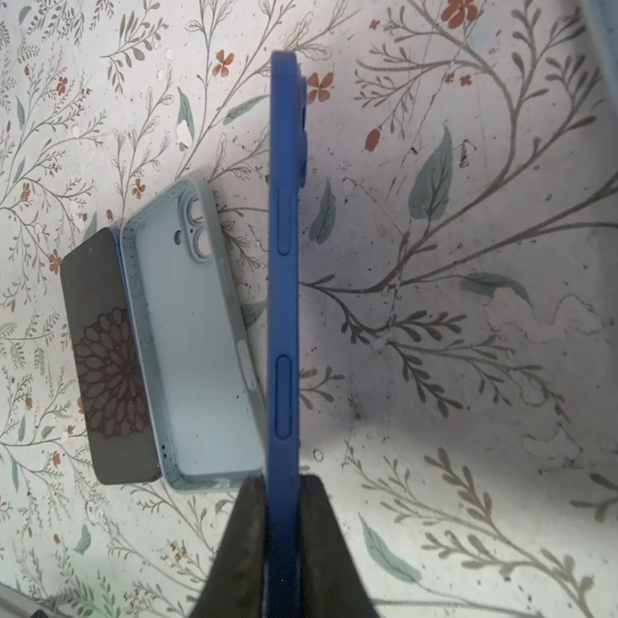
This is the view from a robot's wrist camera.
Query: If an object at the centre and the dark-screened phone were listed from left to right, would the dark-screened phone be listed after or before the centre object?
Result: Before
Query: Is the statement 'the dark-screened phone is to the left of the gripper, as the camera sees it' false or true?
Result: True
